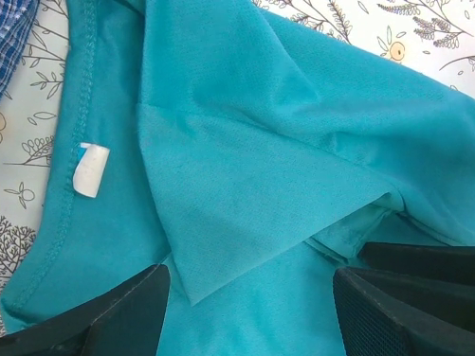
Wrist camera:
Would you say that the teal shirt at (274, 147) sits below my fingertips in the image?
No.
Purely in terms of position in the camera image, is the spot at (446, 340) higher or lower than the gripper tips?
Lower.
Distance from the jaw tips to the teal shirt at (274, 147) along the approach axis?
7.6 centimetres.
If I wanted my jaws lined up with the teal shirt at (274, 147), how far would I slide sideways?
Right: 1.3 centimetres.
